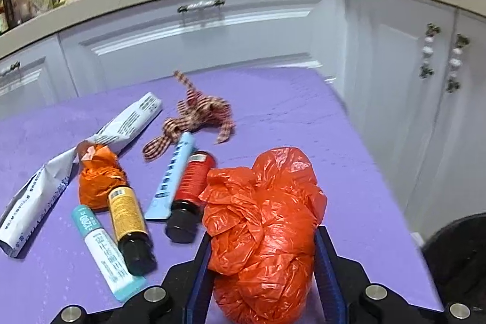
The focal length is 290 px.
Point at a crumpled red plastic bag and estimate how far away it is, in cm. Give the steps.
Location: (265, 218)
Edges: (212, 247), (314, 235)
Apparent size = sqrt((314 - 212)^2 + (247 - 235)^2) = 103 px
Physical size: about 4.0 cm
Depth = focal length * physical size / apparent size = 290 * 4.0 / 103 = 11.3 cm
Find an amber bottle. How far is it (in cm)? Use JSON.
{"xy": [129, 223], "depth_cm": 17.3}
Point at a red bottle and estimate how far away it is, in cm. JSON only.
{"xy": [190, 190], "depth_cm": 19.2}
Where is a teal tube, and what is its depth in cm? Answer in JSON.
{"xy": [105, 251], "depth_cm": 16.9}
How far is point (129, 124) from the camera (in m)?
0.279
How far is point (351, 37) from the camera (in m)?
0.774
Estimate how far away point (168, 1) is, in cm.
60.5
